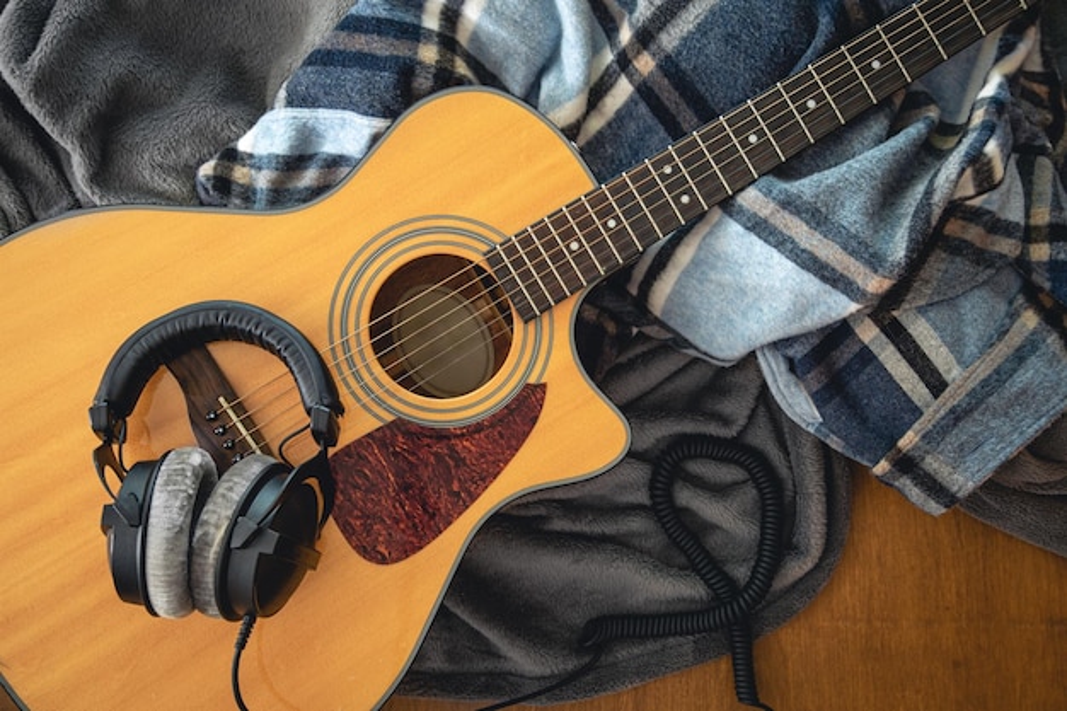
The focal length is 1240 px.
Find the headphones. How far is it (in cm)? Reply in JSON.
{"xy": [198, 503], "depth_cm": 75.5}
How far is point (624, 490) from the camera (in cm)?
101.1
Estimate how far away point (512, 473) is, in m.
0.854
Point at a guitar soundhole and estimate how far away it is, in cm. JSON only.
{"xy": [440, 326], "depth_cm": 88.9}
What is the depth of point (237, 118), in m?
0.971
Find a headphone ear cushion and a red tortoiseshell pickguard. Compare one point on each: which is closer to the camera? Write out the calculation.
Headphone ear cushion: at (174, 527), depth ≈ 73.8 cm
Red tortoiseshell pickguard: at (423, 476), depth ≈ 84.4 cm
Compare the depths: 73.8 < 84.4
Closer to the camera: headphone ear cushion
